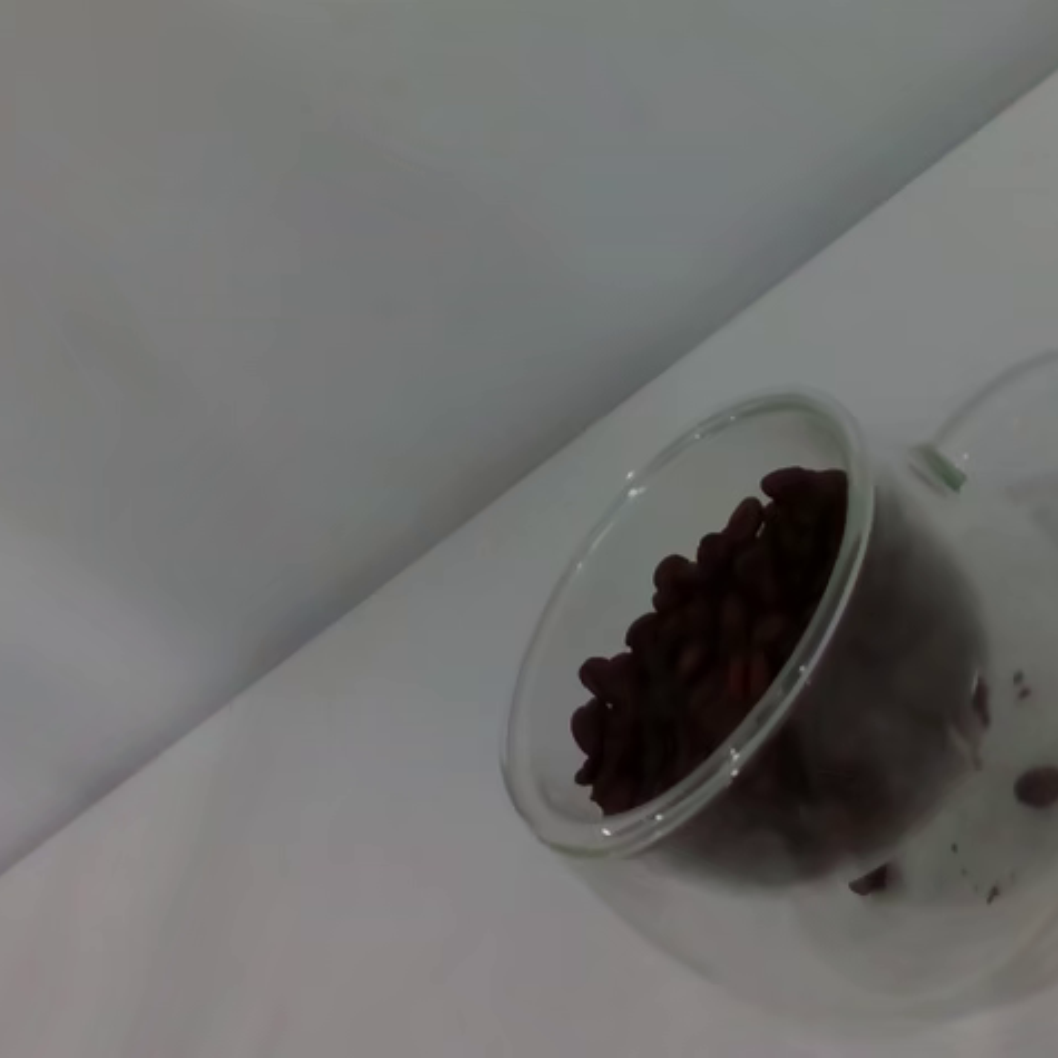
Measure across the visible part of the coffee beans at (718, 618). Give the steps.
Physical size ~ 6.7 cm
Edges: (590, 789), (829, 472)
Apparent size = sqrt((829 - 590)**2 + (789 - 472)**2) = 397 px
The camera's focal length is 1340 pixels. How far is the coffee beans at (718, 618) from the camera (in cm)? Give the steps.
Distance = focal length * physical size / apparent size = 1340 * 6.7 / 397 = 22.6 cm
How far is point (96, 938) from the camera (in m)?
0.582
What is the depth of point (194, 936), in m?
0.494
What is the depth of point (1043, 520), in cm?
26.0
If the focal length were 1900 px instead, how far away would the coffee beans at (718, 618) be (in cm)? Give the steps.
Distance = focal length * physical size / apparent size = 1900 * 6.7 / 397 = 32.1 cm
